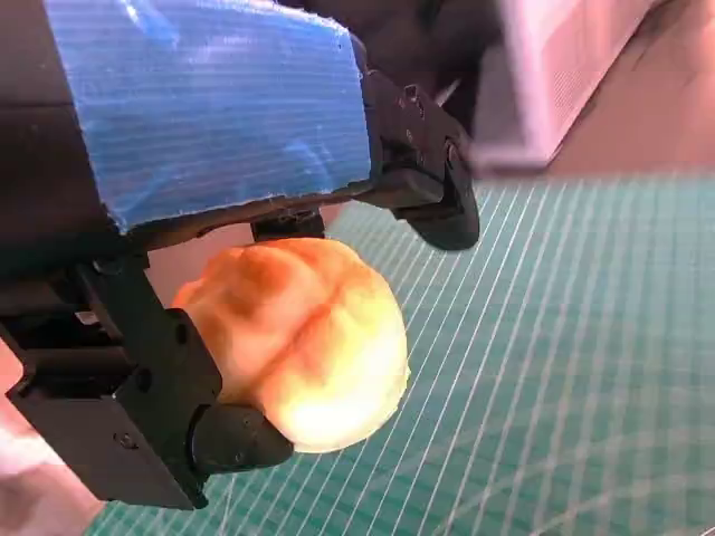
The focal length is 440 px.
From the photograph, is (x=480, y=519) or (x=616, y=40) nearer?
(x=480, y=519)

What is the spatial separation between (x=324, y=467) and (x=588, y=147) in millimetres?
1508

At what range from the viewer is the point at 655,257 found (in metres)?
0.23

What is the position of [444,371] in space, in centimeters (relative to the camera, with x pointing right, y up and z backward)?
(4.4, -5.1, -22.1)

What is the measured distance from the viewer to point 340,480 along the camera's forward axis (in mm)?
196

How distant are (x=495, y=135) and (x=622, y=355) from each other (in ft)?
4.41

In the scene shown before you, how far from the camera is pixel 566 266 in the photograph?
0.24 meters

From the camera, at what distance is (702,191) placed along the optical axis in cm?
24.7

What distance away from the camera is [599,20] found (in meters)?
1.47

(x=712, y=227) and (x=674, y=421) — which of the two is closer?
(x=674, y=421)

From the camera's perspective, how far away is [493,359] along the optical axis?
0.706 feet

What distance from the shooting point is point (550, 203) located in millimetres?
290

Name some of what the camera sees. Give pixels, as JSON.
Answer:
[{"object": "bread", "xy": [303, 335]}]

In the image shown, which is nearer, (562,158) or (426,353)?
(426,353)

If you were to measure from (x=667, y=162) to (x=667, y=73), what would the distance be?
1.991 ft

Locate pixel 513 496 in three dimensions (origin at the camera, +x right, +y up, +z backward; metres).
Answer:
(0.060, -0.086, -0.165)

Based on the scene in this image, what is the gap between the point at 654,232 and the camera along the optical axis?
9.36 inches

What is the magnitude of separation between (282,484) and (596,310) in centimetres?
17.3
